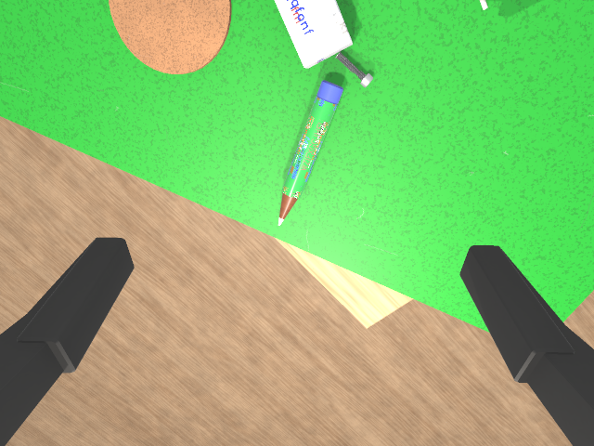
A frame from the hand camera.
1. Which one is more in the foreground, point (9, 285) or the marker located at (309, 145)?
the marker located at (309, 145)
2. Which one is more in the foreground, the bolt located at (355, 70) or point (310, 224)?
the bolt located at (355, 70)
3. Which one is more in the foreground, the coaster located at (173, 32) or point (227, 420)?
the coaster located at (173, 32)
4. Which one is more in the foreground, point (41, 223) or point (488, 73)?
point (488, 73)
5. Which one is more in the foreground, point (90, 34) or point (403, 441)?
point (90, 34)
